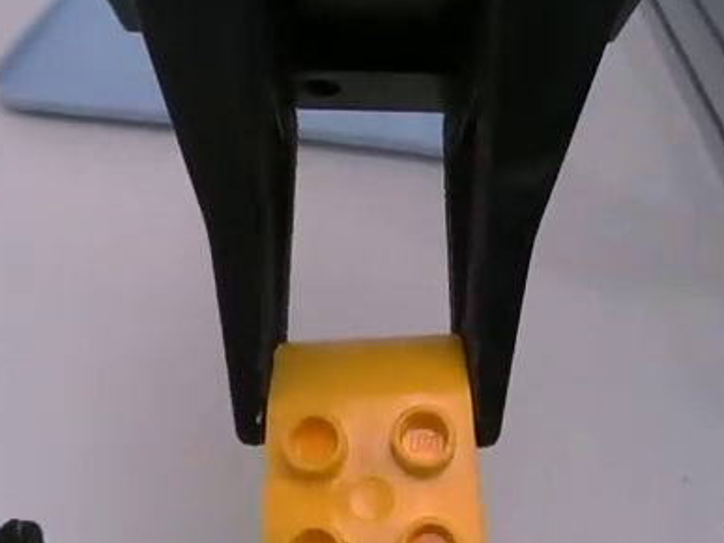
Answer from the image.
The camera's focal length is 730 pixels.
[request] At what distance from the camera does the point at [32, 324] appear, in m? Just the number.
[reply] 0.363
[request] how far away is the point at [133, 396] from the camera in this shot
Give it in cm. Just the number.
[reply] 33.8
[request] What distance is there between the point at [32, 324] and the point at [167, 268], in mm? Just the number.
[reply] 73
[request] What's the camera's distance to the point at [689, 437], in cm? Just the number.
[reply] 34.2
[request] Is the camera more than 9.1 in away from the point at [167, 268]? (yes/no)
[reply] yes
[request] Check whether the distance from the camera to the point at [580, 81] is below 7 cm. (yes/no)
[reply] no
